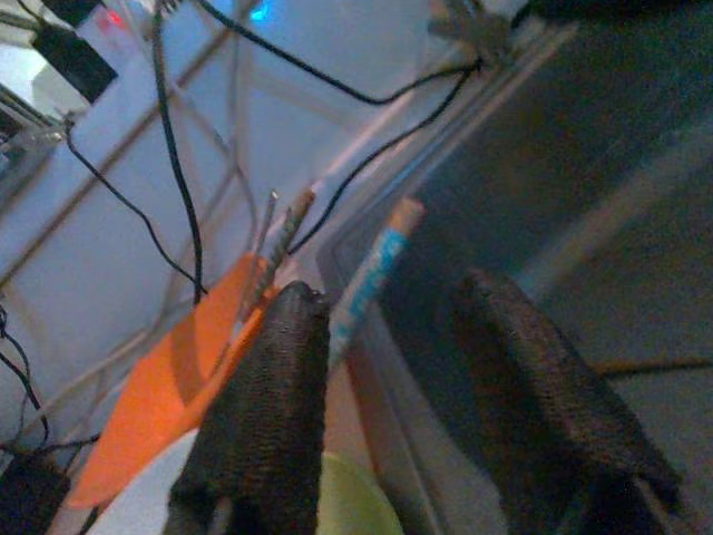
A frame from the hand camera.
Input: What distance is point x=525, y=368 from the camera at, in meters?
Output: 0.069
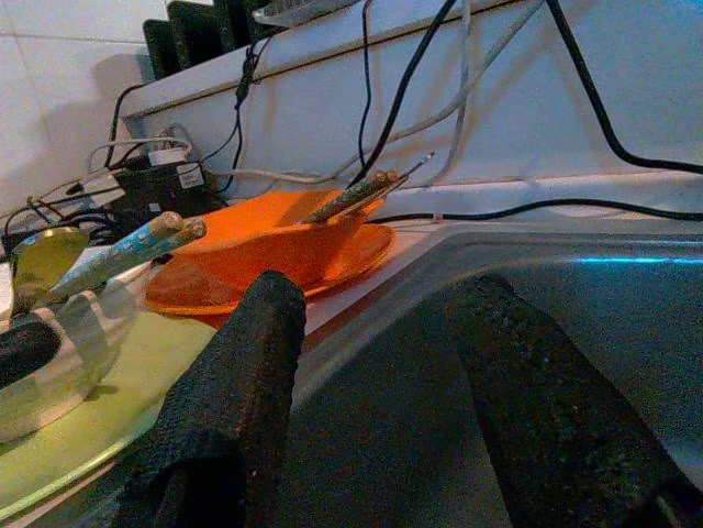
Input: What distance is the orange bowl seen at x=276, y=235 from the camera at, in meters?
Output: 0.268
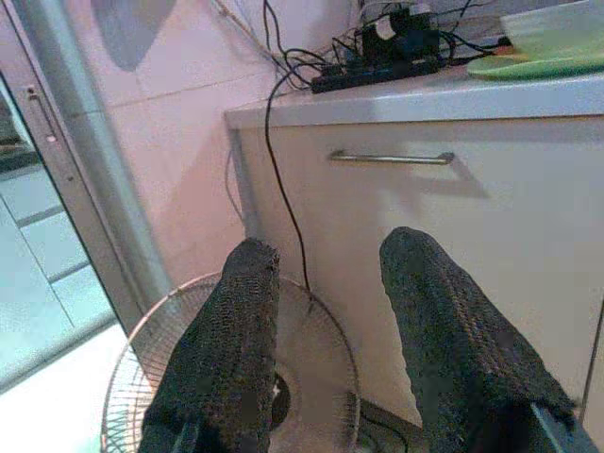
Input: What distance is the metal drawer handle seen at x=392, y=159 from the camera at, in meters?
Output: 0.541
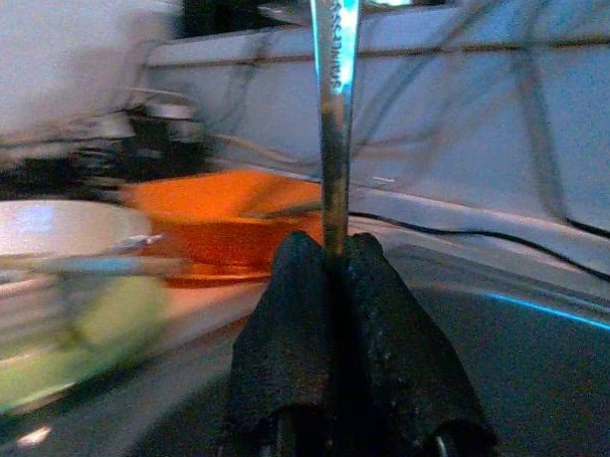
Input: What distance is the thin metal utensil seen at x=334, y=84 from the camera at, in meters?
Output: 0.079
